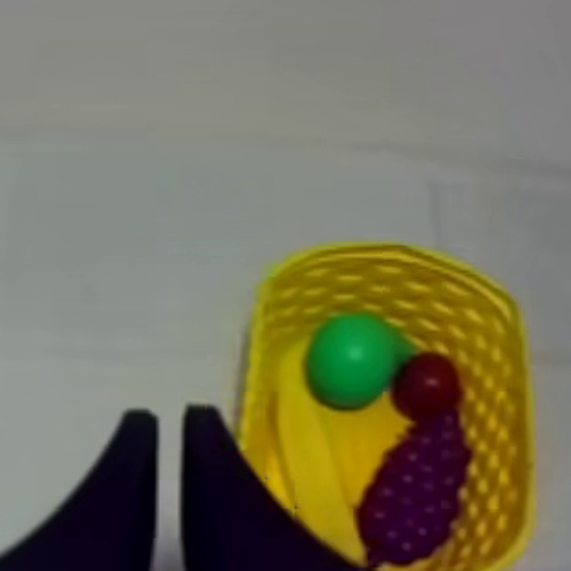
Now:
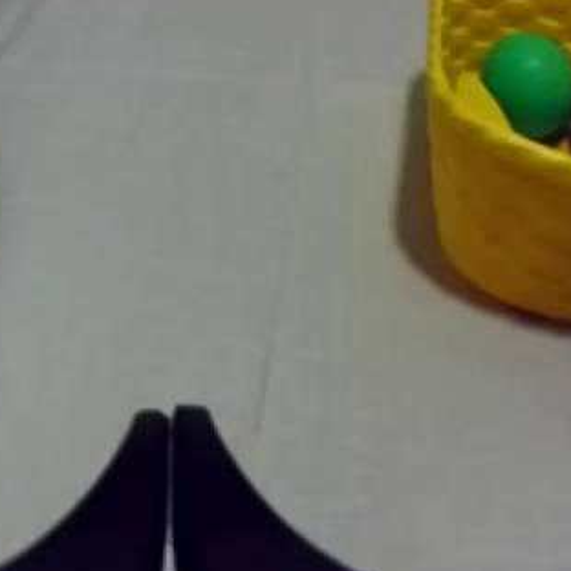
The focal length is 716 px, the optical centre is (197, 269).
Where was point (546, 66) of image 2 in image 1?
[368, 352]
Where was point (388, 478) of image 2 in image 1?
out of view
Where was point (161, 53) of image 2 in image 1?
[20, 314]
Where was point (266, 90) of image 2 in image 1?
[115, 361]
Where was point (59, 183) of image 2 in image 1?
out of view
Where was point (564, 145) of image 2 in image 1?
[384, 397]
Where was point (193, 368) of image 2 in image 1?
out of view
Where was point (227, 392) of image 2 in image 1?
out of view
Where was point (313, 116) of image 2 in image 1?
[157, 392]
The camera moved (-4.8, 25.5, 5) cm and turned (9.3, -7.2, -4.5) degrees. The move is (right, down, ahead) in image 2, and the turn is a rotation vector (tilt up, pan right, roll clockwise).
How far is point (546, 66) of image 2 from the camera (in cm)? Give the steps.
Match in image 1: (368, 352)
Lens distortion: too large to triangulate
Depth by eye ~ 36.5 cm
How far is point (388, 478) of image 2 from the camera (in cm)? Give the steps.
Match in image 1: out of view, so can't triangulate
Depth by eye ~ 26.8 cm
